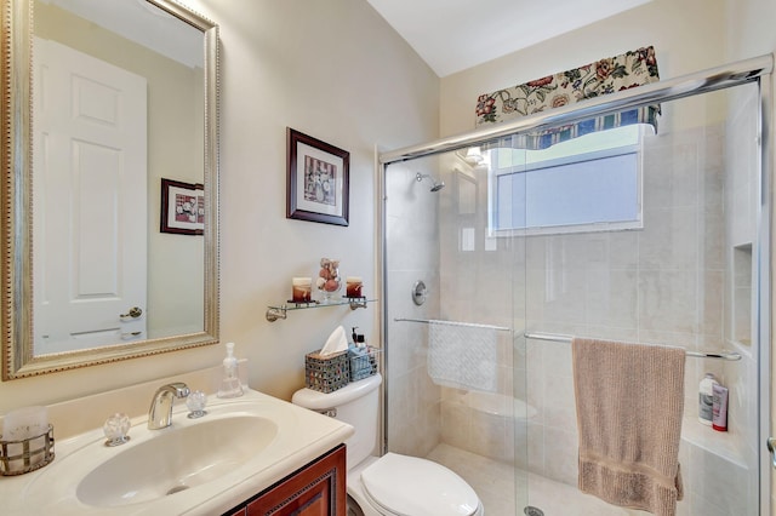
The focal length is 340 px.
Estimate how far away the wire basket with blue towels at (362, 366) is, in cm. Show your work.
Opposite edges: (353, 345), (353, 382)
Real size: about 15.5 cm
Size in pixels = 382 - 345 = 37 px
Depth = focal length * real size / size in pixels = 340 * 15.5 / 37 = 142.4 cm
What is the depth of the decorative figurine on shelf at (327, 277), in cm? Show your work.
Opposite edges: (327, 258), (326, 302)
Real size: about 18.5 cm
Size in pixels = sqrt((327 - 326)^2 + (302 - 258)^2) = 44 px
Depth = focal length * real size / size in pixels = 340 * 18.5 / 44 = 143.0 cm
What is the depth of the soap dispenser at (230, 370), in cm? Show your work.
Opposite edges: (230, 342), (230, 397)
Real size: about 17.8 cm
Size in pixels = 397 - 342 = 55 px
Depth = focal length * real size / size in pixels = 340 * 17.8 / 55 = 110.0 cm
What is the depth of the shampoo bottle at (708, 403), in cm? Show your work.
Opposite edges: (709, 373), (702, 422)
Real size: about 21.2 cm
Size in pixels = sqrt((709 - 702)^2 + (422 - 373)^2) = 49 px
Depth = focal length * real size / size in pixels = 340 * 21.2 / 49 = 147.1 cm
